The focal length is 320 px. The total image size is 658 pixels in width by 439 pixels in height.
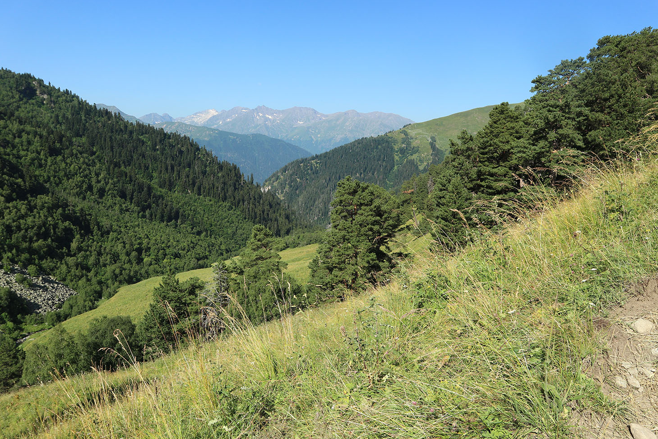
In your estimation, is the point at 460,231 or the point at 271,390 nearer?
the point at 271,390

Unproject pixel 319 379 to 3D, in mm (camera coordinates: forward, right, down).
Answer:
(3640, -106, 1827)

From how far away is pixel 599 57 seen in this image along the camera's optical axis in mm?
38834

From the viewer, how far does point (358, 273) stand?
27.5 metres

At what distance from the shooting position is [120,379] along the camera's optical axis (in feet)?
22.3

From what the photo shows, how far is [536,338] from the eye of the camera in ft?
9.76

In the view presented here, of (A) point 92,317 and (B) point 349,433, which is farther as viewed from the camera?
(A) point 92,317

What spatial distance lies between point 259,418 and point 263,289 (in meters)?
27.4

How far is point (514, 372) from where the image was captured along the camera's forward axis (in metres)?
2.76

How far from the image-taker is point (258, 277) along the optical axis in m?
37.1

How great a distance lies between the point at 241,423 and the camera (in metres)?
3.33

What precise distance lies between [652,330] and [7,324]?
359 feet

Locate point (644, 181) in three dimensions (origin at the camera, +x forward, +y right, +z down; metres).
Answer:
(5.40, 5.39, -0.64)

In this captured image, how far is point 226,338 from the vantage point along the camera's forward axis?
608 cm

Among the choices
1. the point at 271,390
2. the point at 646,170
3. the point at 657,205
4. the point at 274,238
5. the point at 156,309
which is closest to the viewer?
the point at 271,390

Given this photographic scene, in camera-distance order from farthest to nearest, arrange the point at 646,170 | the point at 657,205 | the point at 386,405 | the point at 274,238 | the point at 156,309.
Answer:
the point at 274,238
the point at 156,309
the point at 646,170
the point at 657,205
the point at 386,405

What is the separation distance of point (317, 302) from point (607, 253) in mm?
4657

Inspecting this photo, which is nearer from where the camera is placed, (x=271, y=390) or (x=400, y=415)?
(x=400, y=415)

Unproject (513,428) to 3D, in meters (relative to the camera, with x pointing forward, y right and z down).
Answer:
(2.37, 1.38, 1.56)

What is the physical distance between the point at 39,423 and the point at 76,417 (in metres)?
2.08

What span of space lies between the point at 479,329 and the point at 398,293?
202 centimetres

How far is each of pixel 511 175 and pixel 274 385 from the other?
1148 inches

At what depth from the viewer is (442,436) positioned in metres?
2.45
